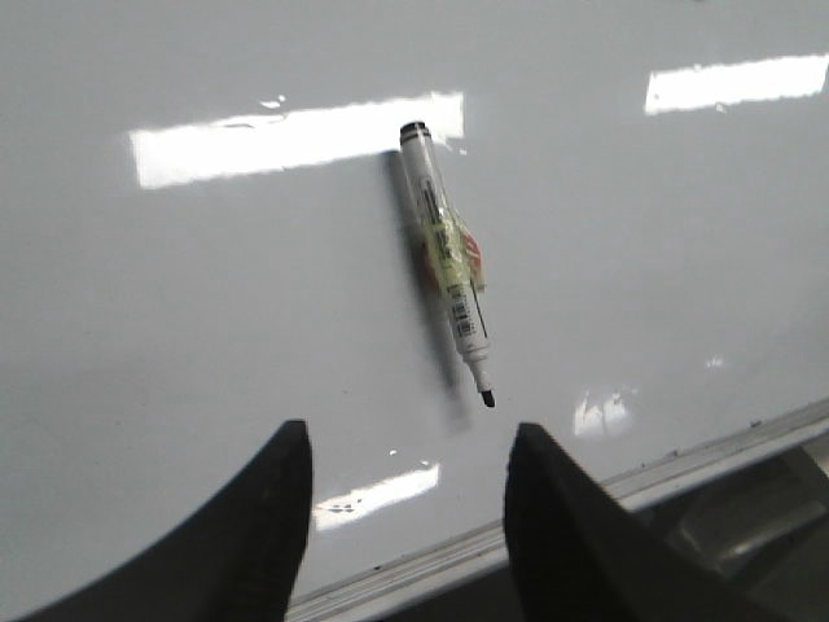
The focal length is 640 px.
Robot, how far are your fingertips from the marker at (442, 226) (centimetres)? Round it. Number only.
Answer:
19
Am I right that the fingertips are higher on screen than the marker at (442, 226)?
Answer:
no
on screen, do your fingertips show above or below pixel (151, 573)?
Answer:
above
